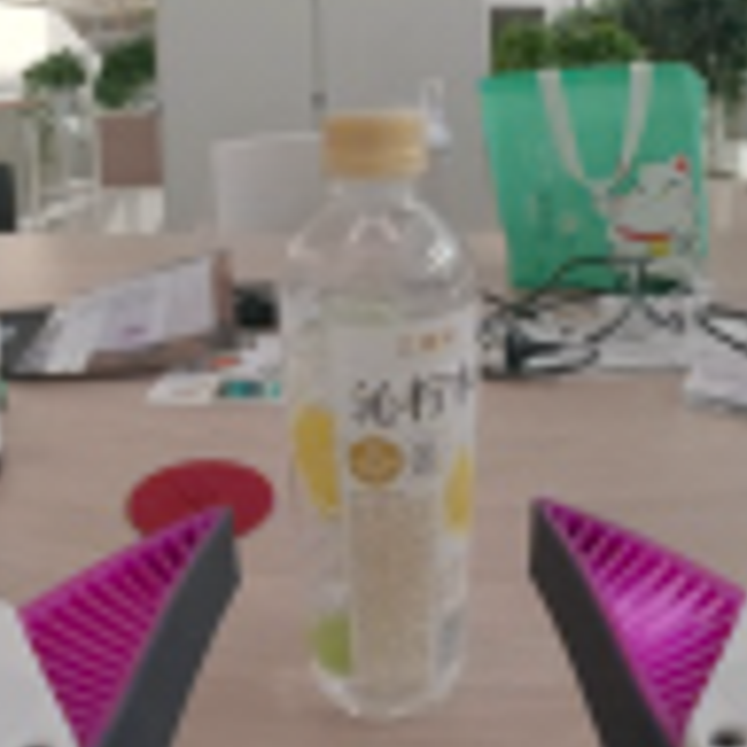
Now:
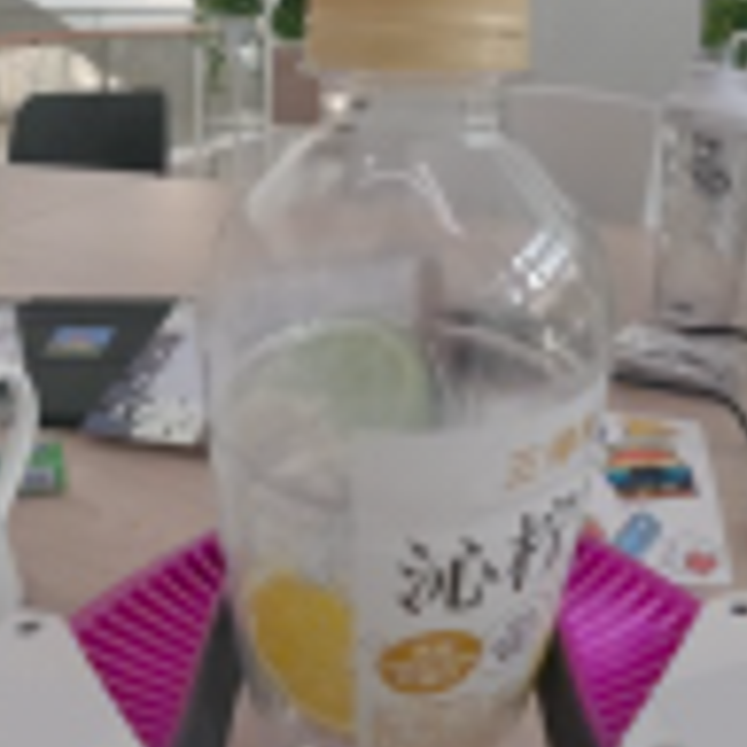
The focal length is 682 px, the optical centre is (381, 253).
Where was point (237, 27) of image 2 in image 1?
[63, 98]
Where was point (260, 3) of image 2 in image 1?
[83, 74]
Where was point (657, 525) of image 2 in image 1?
hidden
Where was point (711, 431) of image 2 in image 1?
hidden
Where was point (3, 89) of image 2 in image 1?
out of view
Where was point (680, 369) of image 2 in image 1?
hidden
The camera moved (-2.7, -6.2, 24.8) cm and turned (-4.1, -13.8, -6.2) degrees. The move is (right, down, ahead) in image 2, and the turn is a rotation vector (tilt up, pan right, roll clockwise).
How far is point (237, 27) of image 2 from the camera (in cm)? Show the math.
Match in image 1: (63, 98)
Lens distortion: too large to triangulate
Depth by eye ≈ 335.5 cm
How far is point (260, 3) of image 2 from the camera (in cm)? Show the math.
Match in image 1: (83, 74)
Lens distortion: too large to triangulate
Depth by eye ≈ 329.9 cm
